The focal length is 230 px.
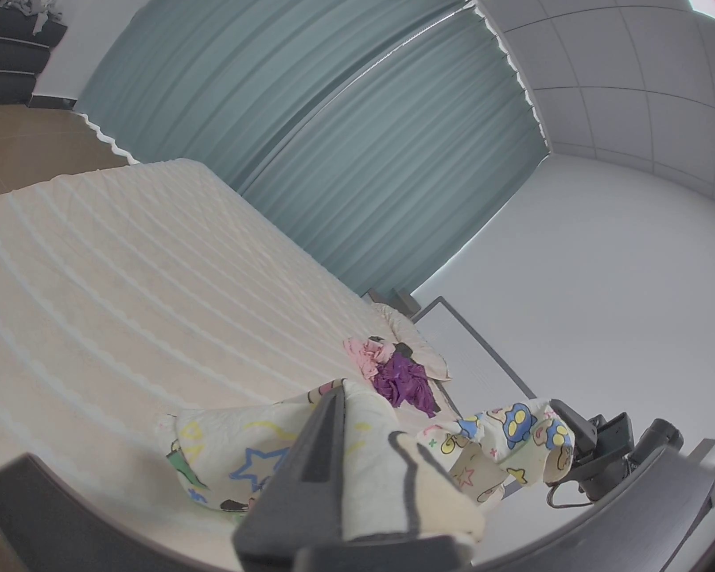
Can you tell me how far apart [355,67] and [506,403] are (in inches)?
93.18

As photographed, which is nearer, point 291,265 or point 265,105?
point 291,265

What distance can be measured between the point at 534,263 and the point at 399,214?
1149 millimetres

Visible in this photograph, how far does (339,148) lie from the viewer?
4.719 ft

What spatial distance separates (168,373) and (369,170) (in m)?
1.678

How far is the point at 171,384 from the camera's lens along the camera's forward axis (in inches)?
10.28

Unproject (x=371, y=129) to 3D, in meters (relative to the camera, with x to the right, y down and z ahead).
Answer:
(0.108, -1.106, 1.419)

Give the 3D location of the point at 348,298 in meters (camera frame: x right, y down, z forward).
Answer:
(-0.052, 0.079, 1.401)

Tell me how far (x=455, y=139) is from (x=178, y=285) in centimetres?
207.0

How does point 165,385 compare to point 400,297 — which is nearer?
point 165,385

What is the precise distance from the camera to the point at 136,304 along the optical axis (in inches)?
11.37

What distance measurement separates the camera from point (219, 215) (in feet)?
2.540

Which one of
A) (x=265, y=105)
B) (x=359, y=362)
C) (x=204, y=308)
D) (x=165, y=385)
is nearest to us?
(x=165, y=385)

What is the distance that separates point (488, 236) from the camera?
2001 millimetres

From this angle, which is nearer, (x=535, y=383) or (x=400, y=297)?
(x=535, y=383)

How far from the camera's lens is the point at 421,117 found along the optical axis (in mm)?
1450

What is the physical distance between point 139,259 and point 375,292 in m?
1.913

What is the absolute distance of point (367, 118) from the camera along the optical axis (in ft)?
4.509

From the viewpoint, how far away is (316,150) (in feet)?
4.613

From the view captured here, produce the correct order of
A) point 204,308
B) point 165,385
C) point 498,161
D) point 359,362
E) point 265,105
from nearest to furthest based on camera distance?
point 165,385, point 204,308, point 359,362, point 265,105, point 498,161

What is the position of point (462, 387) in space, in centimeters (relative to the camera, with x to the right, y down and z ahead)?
(70.5, 68.0, 140.9)

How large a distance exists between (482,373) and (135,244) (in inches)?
70.21

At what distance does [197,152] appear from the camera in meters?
1.188
